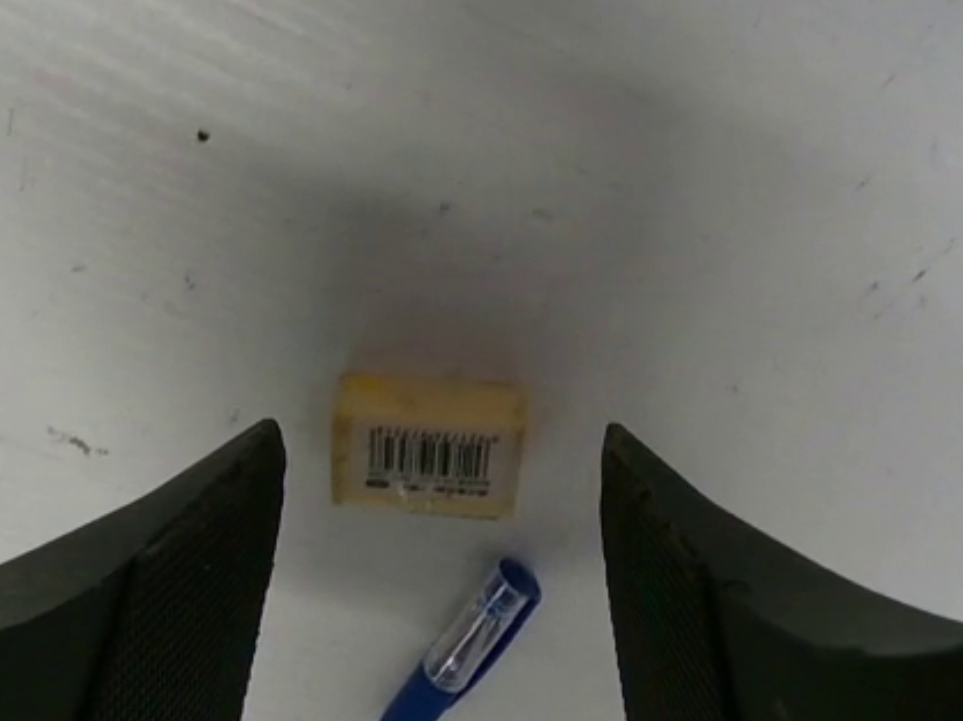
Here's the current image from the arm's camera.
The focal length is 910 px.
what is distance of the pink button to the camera This image doesn't seem to have a pink button in it.
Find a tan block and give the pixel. (429, 441)
